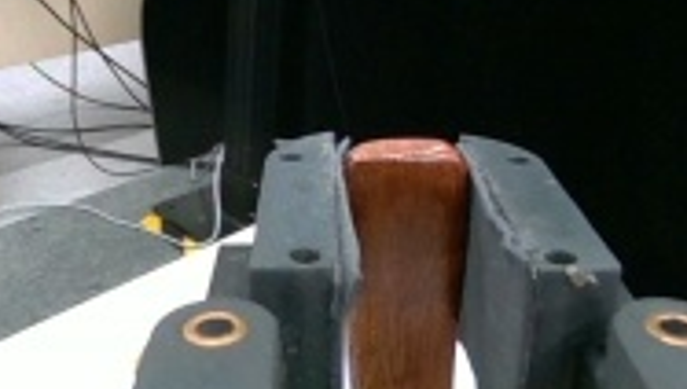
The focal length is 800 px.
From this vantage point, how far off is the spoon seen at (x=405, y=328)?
Around 100 millimetres.
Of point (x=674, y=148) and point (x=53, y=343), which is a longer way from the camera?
Point (x=674, y=148) is more distant.
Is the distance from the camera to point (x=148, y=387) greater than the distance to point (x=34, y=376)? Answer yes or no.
no
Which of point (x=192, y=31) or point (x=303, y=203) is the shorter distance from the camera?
Point (x=303, y=203), by the look of it.
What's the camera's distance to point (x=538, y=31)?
Roughly 1242 millimetres.
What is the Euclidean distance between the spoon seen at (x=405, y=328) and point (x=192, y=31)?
Around 1554 millimetres.
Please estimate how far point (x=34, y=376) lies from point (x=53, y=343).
Around 30 millimetres.
